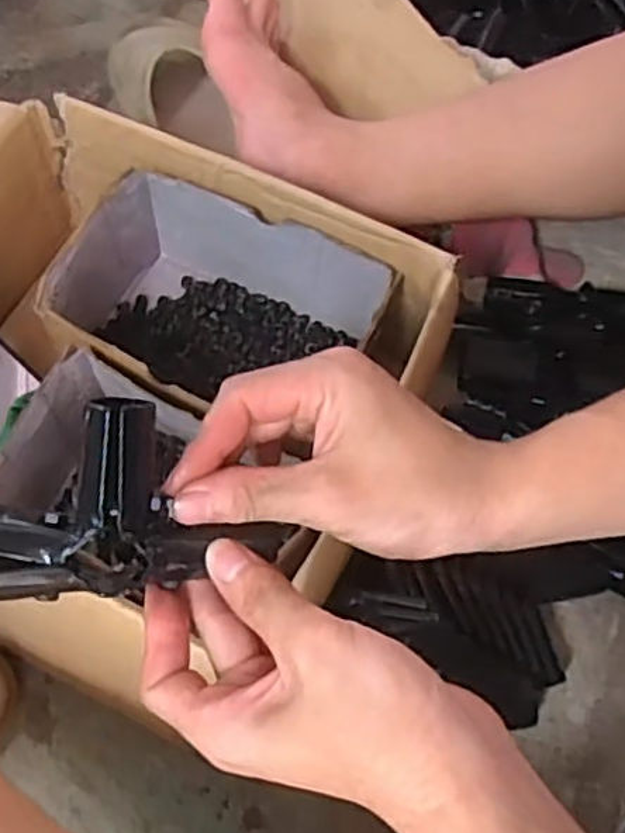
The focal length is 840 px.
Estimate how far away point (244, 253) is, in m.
0.55
